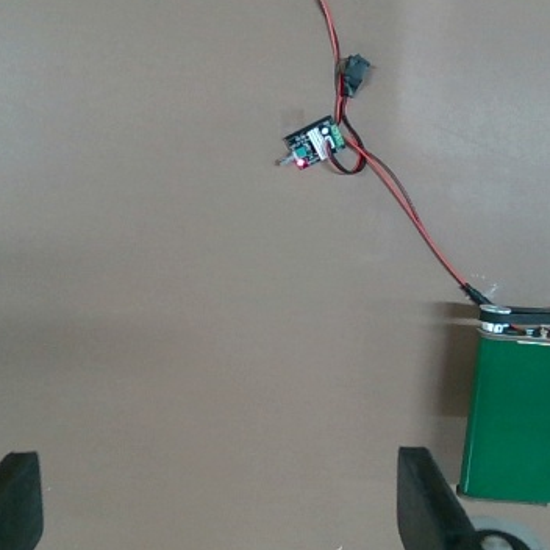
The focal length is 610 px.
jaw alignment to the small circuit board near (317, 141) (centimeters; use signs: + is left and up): (-6, 11)
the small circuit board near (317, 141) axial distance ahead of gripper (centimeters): 42
